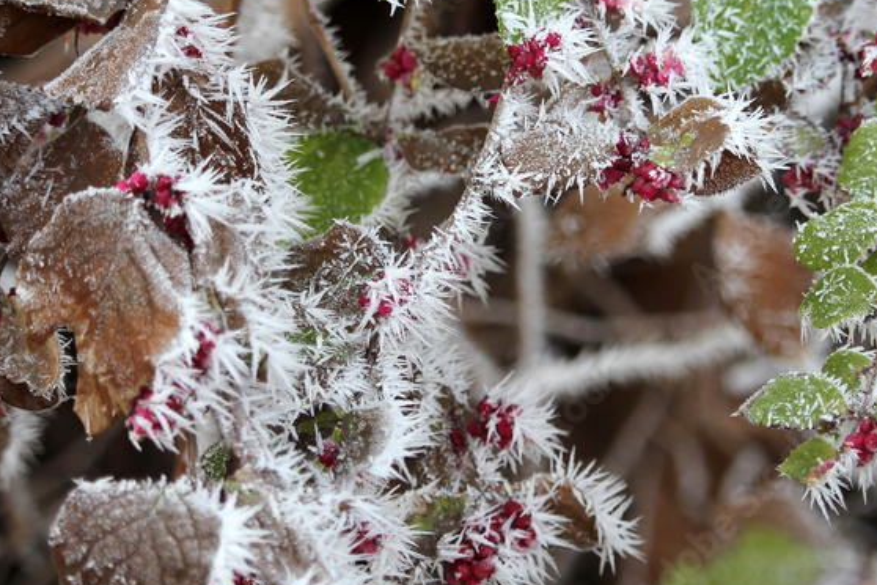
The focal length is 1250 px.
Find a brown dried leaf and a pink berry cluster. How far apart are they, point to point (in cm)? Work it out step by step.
Brown dried leaf: pixel (106, 296), depth ≈ 15.0 cm
Pink berry cluster: pixel (175, 400), depth ≈ 15.0 cm
Offset across the image ≈ 1.5 cm
Depth offset = 15.0 - 15.0 = 0.0 cm
Distance = √(offset across the image² + depth offset²) = √(1.5² + 0.0²) = 1.5 cm
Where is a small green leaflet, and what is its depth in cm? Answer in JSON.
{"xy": [755, 0], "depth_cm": 17.9}
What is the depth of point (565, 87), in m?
0.17
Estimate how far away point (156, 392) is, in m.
0.15
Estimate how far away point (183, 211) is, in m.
0.15
